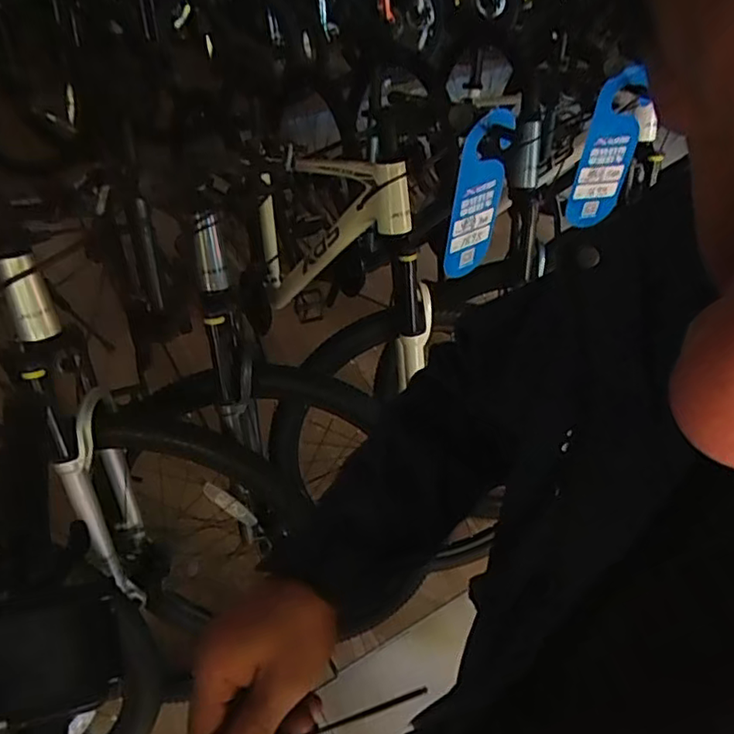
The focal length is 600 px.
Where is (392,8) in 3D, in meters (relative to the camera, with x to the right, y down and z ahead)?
(0.107, -1.477, 2.478)

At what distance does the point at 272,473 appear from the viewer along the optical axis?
3.429 feet

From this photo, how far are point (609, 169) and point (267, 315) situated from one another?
0.932 meters

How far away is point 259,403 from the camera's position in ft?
3.498

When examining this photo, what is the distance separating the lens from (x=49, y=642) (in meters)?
0.310

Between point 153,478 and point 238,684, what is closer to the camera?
point 238,684

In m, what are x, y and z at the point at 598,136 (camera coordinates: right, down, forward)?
(0.357, -0.355, 0.926)

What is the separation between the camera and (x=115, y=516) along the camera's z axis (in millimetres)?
1088

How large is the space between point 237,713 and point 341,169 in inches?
36.96

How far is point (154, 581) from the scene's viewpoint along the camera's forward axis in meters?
1.152

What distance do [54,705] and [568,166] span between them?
56.26 inches

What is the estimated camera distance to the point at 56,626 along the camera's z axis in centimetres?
31.5

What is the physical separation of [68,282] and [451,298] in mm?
1049

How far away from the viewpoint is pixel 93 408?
0.940 m

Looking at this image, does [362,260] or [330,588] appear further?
[362,260]

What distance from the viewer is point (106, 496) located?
1.072 m

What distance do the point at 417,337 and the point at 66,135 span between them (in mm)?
2079

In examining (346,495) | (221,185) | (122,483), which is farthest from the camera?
(122,483)

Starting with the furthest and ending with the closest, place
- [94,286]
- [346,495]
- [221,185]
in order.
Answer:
1. [94,286]
2. [221,185]
3. [346,495]

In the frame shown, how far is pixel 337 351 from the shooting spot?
1122mm

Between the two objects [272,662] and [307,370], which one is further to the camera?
[307,370]

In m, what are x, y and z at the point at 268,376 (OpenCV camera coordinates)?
(-0.171, 0.017, 1.043)

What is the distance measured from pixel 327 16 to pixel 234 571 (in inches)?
86.93
